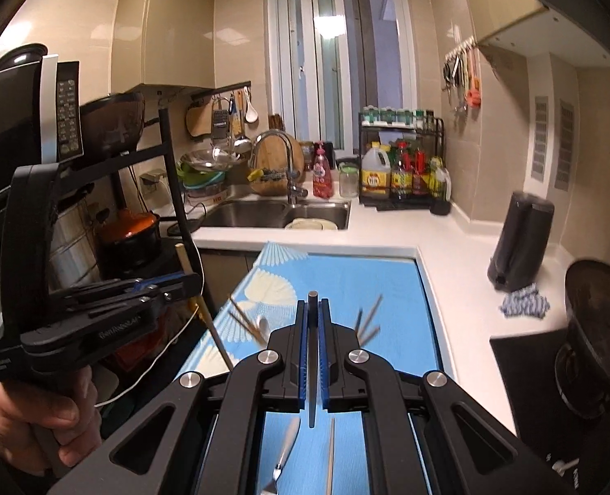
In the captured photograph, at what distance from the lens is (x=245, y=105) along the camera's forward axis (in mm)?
1168

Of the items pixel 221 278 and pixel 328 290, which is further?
pixel 221 278

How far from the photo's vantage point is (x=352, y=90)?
1.129 metres

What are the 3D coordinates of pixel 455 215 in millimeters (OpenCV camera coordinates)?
(615, -131, 895)

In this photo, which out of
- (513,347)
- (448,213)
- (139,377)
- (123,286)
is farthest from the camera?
(448,213)

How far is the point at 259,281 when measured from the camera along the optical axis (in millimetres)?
698

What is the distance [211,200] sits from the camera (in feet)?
4.120

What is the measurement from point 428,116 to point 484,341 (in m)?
0.997

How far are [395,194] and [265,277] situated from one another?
713mm

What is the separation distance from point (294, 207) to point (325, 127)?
1.616 ft

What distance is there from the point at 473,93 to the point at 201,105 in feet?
4.474

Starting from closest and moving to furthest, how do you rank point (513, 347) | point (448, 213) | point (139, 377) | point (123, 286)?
1. point (123, 286)
2. point (513, 347)
3. point (139, 377)
4. point (448, 213)

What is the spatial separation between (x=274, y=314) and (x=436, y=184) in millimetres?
863

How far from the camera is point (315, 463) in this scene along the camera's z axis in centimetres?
27.7

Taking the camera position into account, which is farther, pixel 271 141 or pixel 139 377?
pixel 271 141

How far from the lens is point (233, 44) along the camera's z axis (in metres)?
1.014

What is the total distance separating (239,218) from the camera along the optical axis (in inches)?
45.79

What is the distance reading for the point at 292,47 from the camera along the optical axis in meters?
1.085

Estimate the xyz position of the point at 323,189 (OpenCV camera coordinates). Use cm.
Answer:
(9.2, -28.7, 122.7)

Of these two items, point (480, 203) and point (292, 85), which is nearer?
point (480, 203)

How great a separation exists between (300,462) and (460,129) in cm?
112.6

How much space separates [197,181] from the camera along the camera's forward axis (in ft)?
3.867

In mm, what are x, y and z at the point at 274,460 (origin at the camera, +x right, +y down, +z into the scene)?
(-50, 331, 283)
